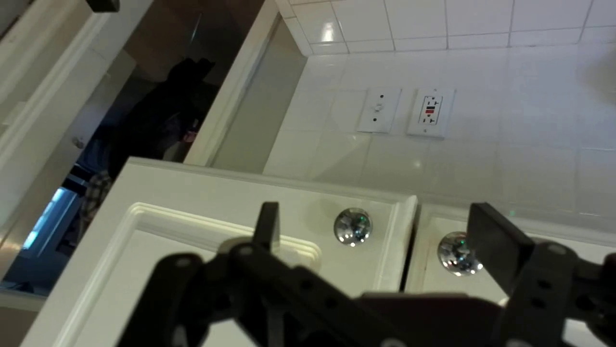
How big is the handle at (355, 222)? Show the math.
Real size ≈ 3.1 cm
Endpoints: (338, 240), (366, 212)
Size in pixels = √((366 − 338)² + (240 − 212)²) = 40 px
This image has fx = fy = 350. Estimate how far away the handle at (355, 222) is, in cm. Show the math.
Depth = focal length × real size ÷ size in pixels = 350 × 3.1 ÷ 40 = 27.1 cm
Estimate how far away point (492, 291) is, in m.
0.237
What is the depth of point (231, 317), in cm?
11.7
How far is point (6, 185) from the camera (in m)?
1.281
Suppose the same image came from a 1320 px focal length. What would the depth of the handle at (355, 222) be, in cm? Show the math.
Depth = focal length × real size ÷ size in pixels = 1320 × 3.1 ÷ 40 = 102.3 cm
